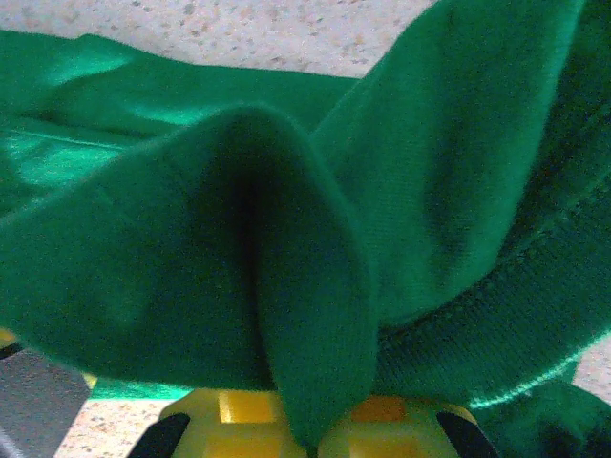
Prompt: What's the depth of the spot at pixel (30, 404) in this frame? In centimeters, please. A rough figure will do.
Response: 13 centimeters

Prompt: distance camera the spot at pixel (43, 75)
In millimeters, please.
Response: 160 millimeters

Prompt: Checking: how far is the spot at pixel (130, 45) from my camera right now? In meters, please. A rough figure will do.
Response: 0.16 meters

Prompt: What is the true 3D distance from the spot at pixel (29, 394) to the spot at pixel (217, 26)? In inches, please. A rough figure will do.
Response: 6 inches

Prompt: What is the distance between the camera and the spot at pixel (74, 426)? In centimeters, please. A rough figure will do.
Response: 21 centimeters

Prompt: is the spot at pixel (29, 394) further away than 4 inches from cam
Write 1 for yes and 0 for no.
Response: 1

